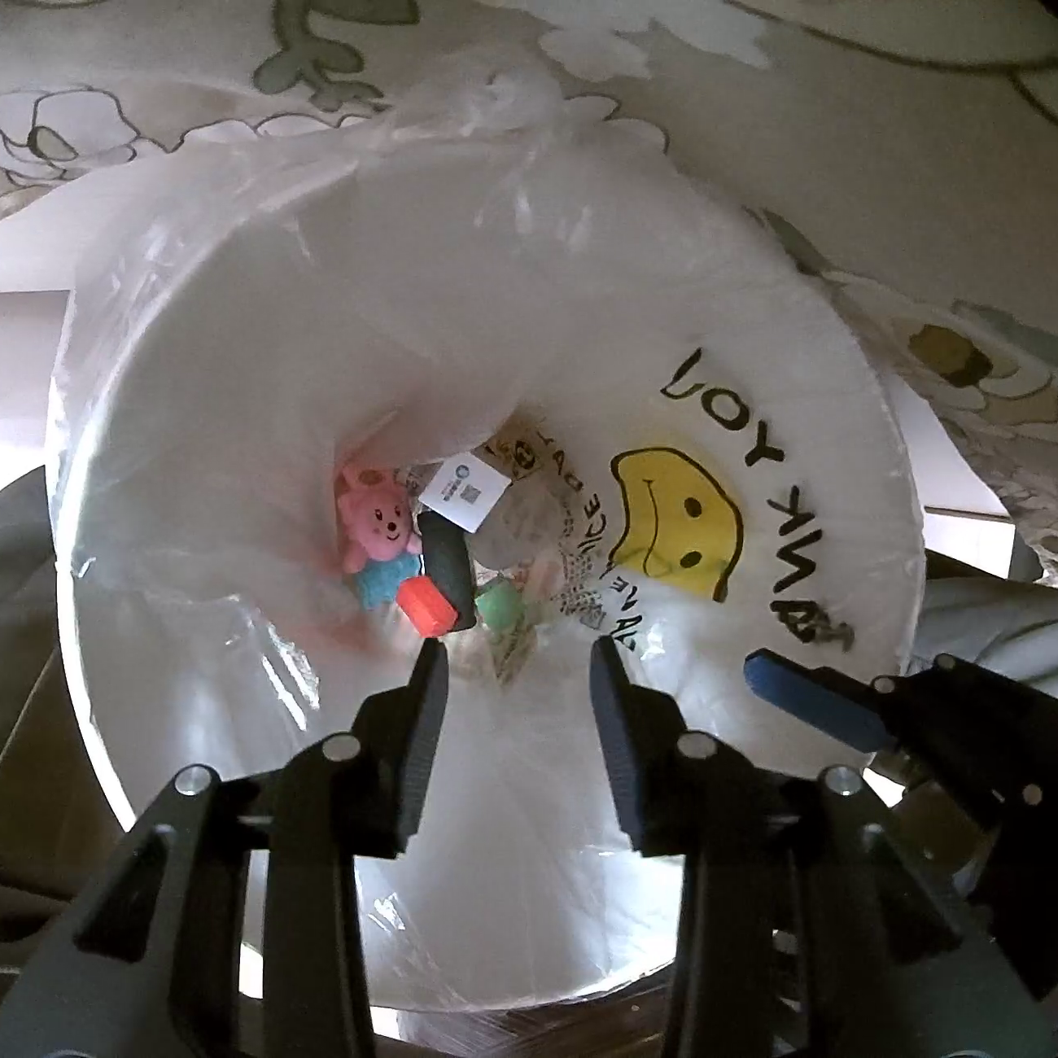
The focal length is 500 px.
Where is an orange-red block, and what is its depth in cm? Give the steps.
Position in the image: (428, 607)
Endpoints: (404, 581), (447, 633)
Span in pixels = √((447 − 404)² + (633 − 581)²) = 67 px
True span ≈ 4.5 cm
Distance from the camera = focal length × true span / span in pixels = 500 × 4.5 / 67 = 33.6 cm
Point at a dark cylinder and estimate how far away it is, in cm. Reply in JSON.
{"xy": [448, 562], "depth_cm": 33.5}
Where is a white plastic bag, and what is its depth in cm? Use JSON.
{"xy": [727, 269], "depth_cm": 10.4}
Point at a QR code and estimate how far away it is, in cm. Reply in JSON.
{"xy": [465, 493], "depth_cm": 30.8}
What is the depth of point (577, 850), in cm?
17.7
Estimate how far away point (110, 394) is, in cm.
6.5
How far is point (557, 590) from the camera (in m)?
0.335
